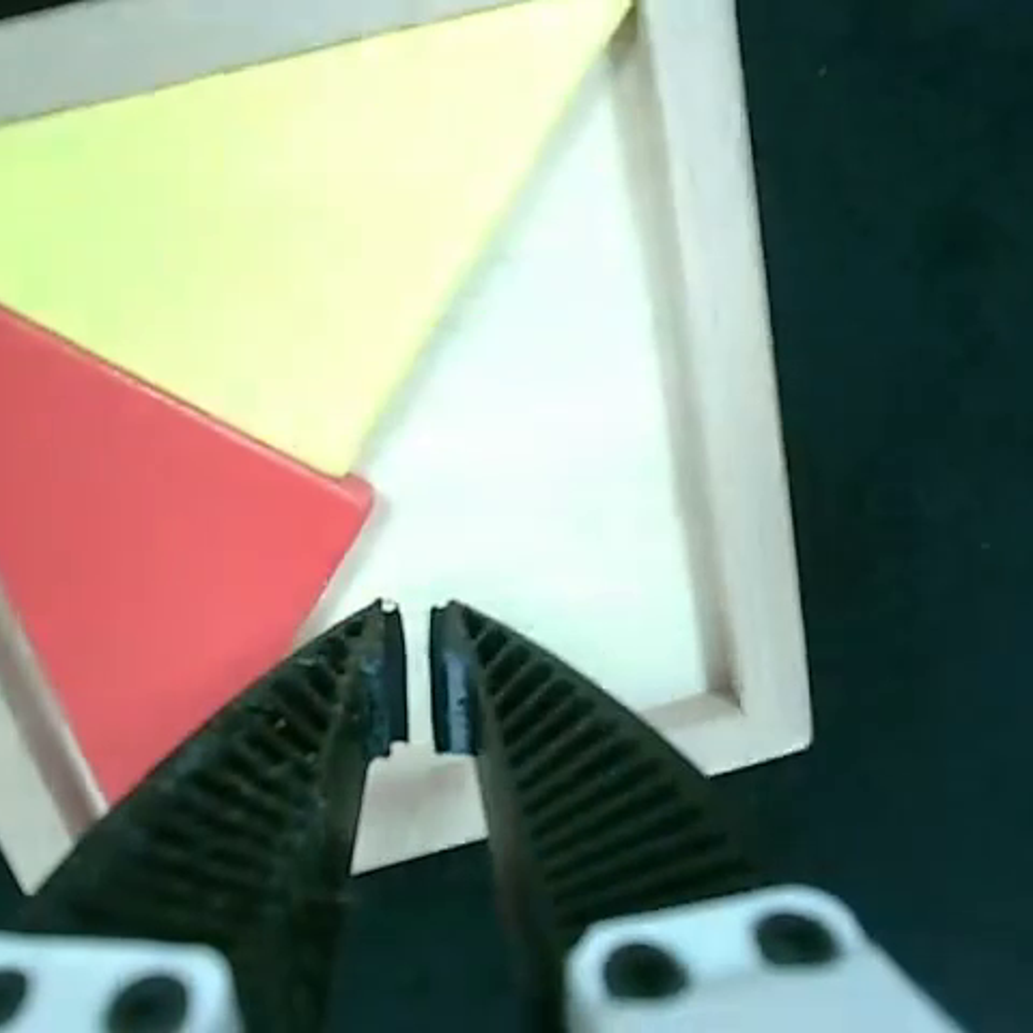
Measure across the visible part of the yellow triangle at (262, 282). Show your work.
Actual size ≈ 4.7 cm
Edge pixels: (212, 76), (306, 461)
Size in pixels = √((306 − 212)² + (461 − 76)²) = 396 px
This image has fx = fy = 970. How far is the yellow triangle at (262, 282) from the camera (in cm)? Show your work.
Distance = focal length × actual size / size in pixels = 970 × 4.7 / 396 = 11.5 cm
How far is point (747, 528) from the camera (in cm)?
15.1
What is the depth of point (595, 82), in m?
0.123
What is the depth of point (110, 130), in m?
0.114
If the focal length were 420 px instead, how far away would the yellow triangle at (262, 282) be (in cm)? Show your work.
Distance = focal length × actual size / size in pixels = 420 × 4.7 / 396 = 5.0 cm
